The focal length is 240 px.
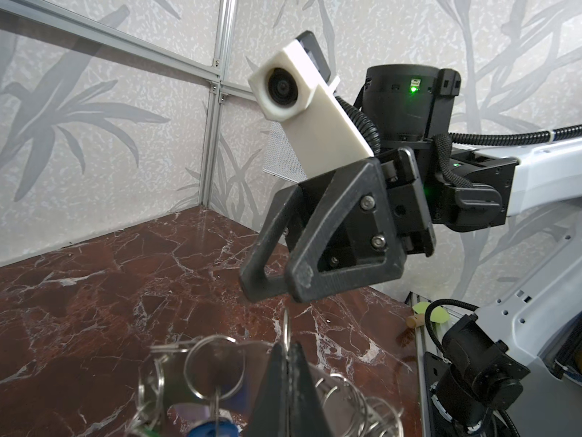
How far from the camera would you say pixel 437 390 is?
0.40 meters

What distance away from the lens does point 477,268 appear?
624 mm

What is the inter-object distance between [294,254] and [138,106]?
2.161 feet

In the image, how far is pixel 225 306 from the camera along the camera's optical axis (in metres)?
0.47

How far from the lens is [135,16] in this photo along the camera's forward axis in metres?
0.51

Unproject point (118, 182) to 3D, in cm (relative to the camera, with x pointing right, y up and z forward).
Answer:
(-42.7, 8.4, 60.0)

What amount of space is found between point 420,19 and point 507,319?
1.923ft

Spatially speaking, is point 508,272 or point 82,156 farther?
point 508,272

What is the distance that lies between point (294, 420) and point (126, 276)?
1.719 feet

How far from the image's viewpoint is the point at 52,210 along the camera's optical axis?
494mm

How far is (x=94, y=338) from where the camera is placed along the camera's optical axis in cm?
35.3

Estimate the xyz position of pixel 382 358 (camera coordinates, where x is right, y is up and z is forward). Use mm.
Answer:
(171, -245, 462)

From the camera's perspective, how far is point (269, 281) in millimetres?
128

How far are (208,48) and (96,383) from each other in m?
0.76

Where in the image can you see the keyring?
(204, 378)

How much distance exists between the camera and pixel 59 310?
37.4 centimetres
